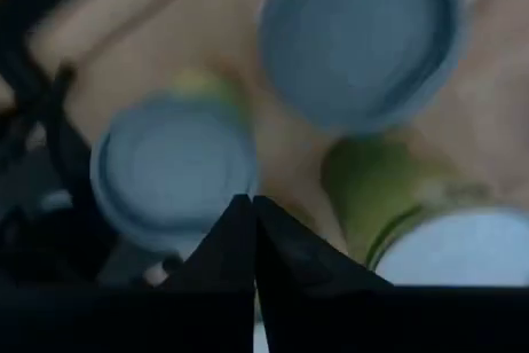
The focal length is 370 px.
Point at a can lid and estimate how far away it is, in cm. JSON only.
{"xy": [480, 245], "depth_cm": 13.3}
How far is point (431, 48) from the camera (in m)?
0.123
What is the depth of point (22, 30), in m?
0.255
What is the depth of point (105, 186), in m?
0.151
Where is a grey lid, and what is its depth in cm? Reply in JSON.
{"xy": [361, 16], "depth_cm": 12.2}
